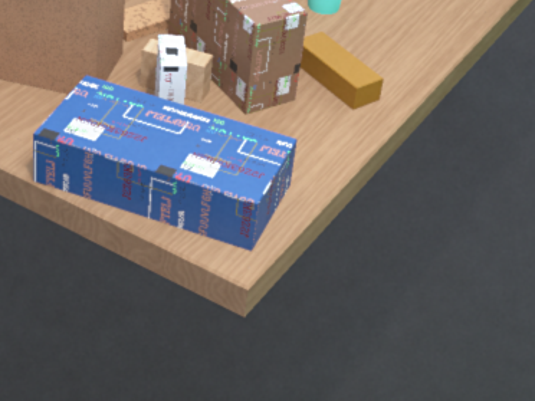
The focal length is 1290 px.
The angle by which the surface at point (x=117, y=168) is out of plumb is 1 deg.
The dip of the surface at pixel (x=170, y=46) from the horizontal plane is 0 deg.
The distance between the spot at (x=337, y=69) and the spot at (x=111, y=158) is 9.5 inches.
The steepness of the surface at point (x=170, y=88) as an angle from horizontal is 90 deg.
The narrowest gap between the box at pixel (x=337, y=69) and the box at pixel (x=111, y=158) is 4.7 inches.
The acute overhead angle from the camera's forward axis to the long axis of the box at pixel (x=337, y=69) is 42 deg.
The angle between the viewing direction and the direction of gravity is 50 deg.
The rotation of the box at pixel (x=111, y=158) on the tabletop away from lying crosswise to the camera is 20 deg.
